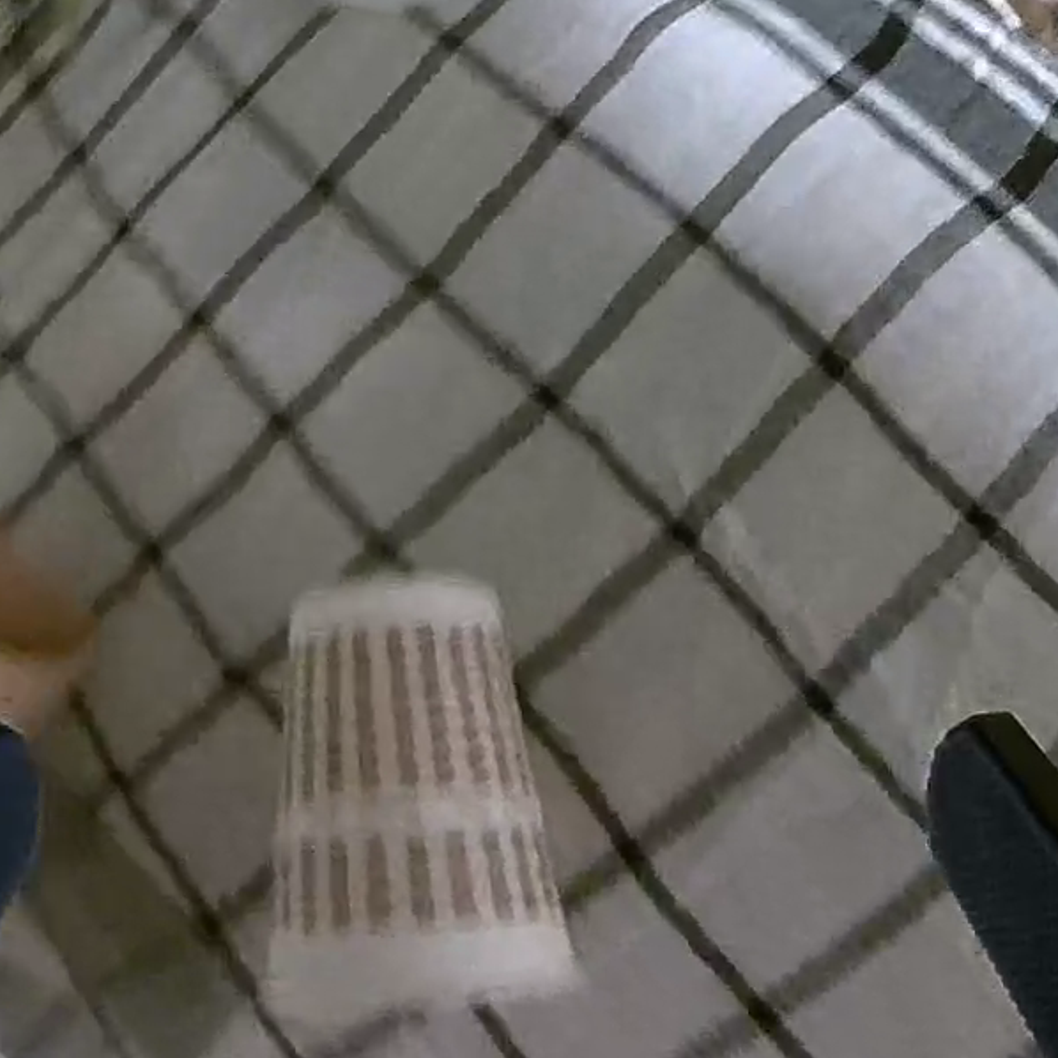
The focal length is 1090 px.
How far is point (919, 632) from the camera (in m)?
0.24
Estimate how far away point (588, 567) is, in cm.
27.8
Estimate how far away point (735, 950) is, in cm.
23.7
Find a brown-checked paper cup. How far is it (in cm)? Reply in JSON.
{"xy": [421, 894], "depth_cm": 20.8}
